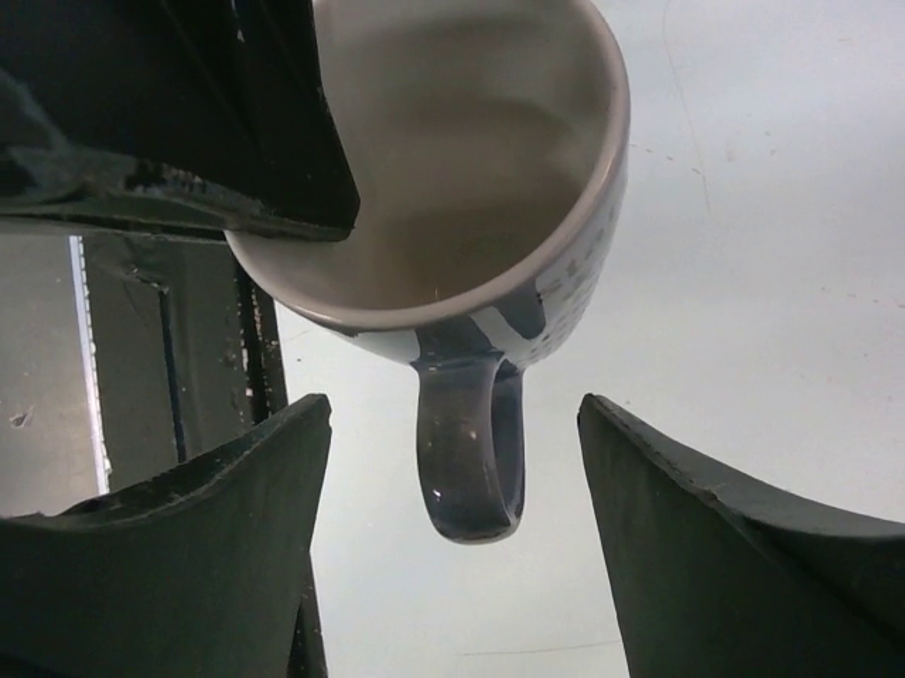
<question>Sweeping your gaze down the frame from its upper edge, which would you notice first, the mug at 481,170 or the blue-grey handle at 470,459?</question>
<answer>The mug.</answer>
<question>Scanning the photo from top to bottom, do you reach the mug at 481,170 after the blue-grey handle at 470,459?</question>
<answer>No.</answer>
